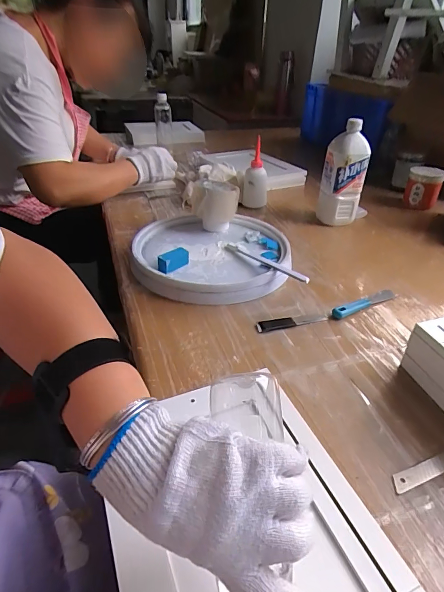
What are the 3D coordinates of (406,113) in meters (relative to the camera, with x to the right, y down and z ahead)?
(0.576, -0.570, 1.159)

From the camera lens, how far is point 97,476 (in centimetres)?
23.0

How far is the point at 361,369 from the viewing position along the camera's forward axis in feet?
1.649

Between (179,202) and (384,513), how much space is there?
83.2cm

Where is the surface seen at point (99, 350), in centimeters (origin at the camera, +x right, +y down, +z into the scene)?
(-8.9, 4.0, 26.8)

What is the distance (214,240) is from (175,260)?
13.9 cm

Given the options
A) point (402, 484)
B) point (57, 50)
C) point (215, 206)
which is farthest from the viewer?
point (57, 50)

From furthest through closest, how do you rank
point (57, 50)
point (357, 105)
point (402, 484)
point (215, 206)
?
point (357, 105)
point (57, 50)
point (215, 206)
point (402, 484)

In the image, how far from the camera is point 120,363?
267mm

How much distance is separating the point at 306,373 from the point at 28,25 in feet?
3.049

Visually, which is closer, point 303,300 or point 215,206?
point 303,300

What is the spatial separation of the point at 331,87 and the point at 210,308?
3.733 feet

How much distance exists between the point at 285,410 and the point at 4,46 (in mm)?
895

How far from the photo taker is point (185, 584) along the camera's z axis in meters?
0.286

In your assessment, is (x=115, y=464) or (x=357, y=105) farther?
(x=357, y=105)

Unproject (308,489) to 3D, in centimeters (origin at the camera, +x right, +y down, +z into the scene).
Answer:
(7.7, 17.2, 33.1)

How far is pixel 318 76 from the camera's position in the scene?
1964 mm

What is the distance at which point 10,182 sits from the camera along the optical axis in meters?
0.895

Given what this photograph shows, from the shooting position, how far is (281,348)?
1.722 ft

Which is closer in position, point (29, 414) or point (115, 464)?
point (115, 464)

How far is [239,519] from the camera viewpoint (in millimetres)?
217

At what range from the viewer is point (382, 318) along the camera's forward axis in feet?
1.950

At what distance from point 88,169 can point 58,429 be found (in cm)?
96.3
